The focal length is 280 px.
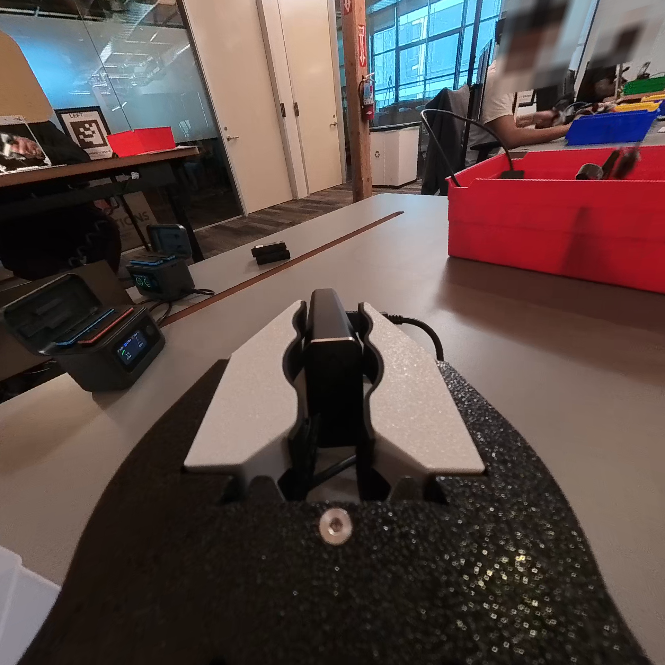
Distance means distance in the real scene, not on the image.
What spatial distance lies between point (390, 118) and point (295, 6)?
6.202 ft

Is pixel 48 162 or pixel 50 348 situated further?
pixel 48 162

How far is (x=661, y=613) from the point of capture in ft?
0.37

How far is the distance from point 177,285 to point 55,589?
322 mm

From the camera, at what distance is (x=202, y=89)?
314.9cm

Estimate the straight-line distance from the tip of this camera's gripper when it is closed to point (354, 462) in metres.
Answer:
0.10

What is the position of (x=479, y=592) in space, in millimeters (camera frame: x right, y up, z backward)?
(22, -40, -42)

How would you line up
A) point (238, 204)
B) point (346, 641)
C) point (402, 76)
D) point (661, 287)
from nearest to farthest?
1. point (346, 641)
2. point (661, 287)
3. point (238, 204)
4. point (402, 76)

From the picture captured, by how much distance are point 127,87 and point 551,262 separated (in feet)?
13.18

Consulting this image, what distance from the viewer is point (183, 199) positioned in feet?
11.25

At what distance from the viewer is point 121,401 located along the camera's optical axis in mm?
245

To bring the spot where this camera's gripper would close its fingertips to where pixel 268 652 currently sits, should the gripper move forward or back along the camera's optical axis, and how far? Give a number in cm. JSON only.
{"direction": "back", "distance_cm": 11.5}

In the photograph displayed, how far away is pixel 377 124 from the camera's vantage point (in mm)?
4684

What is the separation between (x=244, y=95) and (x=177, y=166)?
2.83 meters

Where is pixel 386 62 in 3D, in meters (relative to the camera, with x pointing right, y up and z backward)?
(0.900, 4.482, -4.632)

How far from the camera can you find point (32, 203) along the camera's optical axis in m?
1.07

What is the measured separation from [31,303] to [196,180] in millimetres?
3970

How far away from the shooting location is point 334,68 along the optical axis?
417.7 cm

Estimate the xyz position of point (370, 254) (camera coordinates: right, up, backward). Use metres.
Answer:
(0.062, 0.127, -0.451)

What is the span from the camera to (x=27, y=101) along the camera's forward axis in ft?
3.21

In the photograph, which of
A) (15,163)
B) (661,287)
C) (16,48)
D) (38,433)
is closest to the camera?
(38,433)

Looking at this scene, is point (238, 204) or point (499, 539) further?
point (238, 204)

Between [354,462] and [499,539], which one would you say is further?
[354,462]

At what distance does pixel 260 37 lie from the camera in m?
3.36

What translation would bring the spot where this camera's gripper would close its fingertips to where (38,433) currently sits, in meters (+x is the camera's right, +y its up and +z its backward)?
(-0.239, -0.097, -0.074)

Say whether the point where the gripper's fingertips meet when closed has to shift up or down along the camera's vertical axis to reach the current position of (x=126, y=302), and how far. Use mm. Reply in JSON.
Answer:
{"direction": "up", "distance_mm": 26}

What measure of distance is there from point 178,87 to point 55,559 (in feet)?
13.90
